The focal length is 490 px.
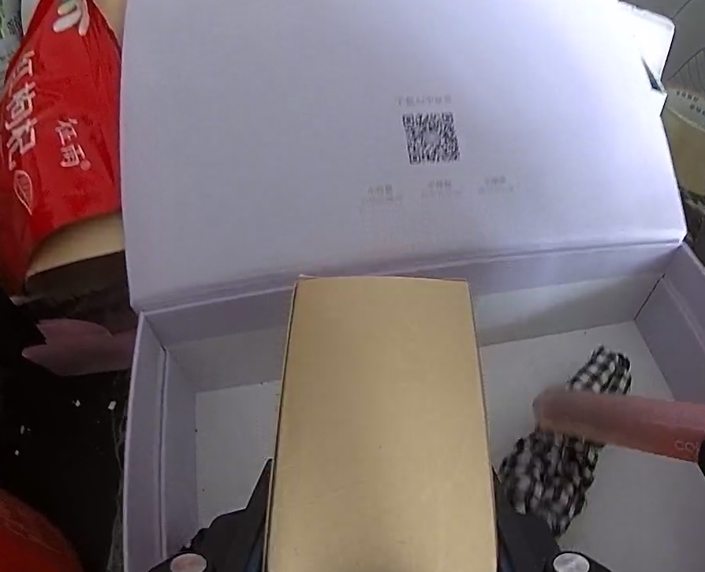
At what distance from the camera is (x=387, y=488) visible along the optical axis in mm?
85

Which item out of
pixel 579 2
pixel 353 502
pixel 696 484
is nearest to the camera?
pixel 353 502

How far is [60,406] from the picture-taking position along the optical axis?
0.198 meters

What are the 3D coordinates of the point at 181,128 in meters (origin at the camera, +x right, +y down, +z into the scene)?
(-0.060, -0.057, 0.159)

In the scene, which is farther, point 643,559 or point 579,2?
point 579,2

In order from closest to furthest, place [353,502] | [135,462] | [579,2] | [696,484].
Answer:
[353,502] < [135,462] < [696,484] < [579,2]

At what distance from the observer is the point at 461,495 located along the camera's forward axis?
84 mm

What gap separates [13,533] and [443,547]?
132 mm

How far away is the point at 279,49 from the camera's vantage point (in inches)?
6.46

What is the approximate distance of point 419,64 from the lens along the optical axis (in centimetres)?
16.7

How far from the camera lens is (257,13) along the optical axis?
6.49 inches

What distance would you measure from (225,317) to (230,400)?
0.044m

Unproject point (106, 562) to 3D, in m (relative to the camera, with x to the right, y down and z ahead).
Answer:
(-0.099, 0.105, 0.150)

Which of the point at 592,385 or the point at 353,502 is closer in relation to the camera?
the point at 353,502

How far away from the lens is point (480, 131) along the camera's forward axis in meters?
0.167

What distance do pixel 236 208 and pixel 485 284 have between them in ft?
0.304

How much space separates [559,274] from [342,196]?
89 mm

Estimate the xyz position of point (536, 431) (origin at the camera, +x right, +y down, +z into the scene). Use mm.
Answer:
(64, 50, 155)

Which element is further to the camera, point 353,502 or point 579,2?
point 579,2

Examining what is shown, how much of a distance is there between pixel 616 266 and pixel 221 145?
0.521ft

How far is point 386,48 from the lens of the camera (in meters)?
0.167

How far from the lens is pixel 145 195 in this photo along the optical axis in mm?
157

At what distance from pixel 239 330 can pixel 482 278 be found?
0.090 meters
